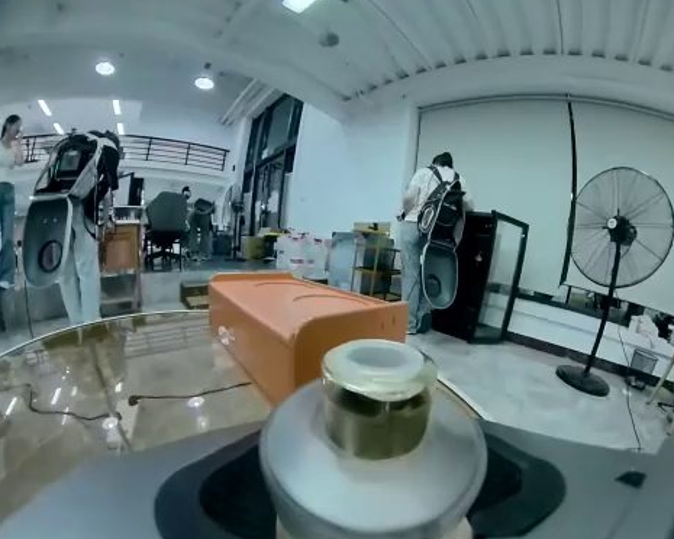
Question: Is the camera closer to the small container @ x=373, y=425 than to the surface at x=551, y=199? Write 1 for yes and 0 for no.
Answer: 1

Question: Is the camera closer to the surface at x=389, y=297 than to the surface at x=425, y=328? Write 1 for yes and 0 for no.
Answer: 0

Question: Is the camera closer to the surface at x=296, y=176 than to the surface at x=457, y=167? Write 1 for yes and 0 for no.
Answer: 0

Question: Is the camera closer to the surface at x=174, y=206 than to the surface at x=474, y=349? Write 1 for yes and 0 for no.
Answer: 0

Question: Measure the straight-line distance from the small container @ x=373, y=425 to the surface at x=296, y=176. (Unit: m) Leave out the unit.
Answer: 4.49

